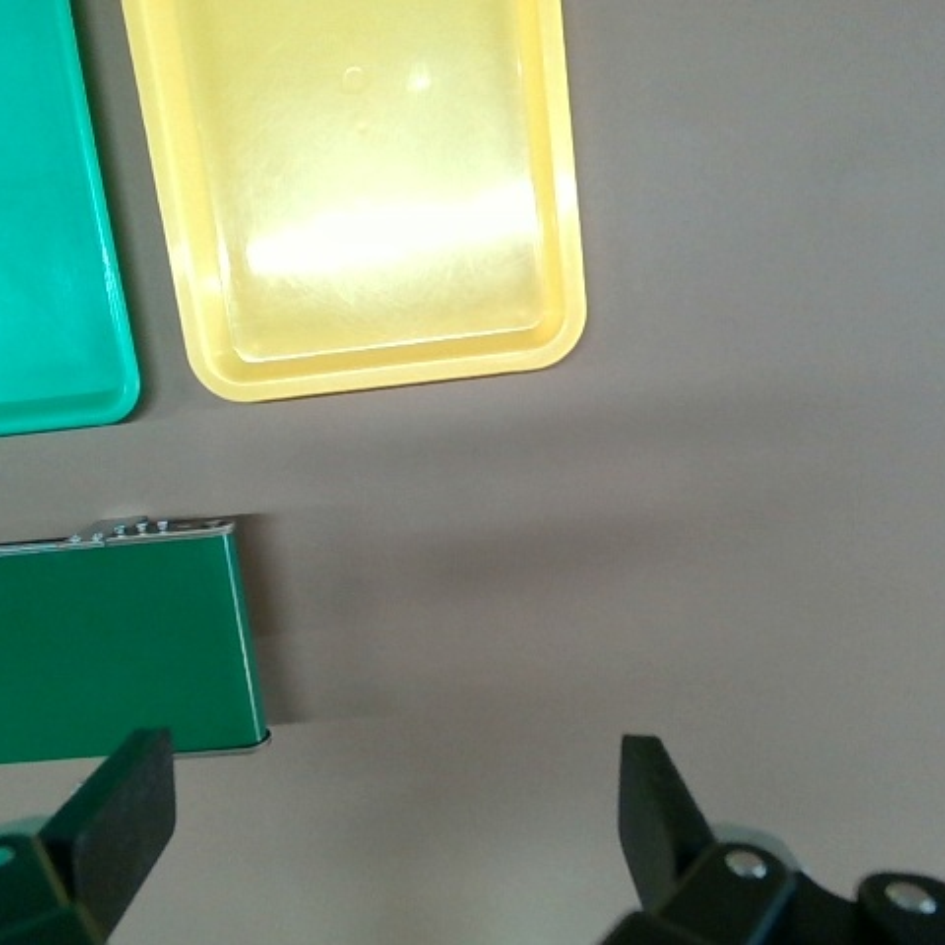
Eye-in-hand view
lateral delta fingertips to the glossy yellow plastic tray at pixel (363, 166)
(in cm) Left: 4.6 cm.
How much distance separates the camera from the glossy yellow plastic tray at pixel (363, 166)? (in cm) 50.3 cm.
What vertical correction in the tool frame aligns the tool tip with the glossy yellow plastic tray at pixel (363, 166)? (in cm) Up: 22.4 cm.
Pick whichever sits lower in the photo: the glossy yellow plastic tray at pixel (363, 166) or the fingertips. The fingertips.
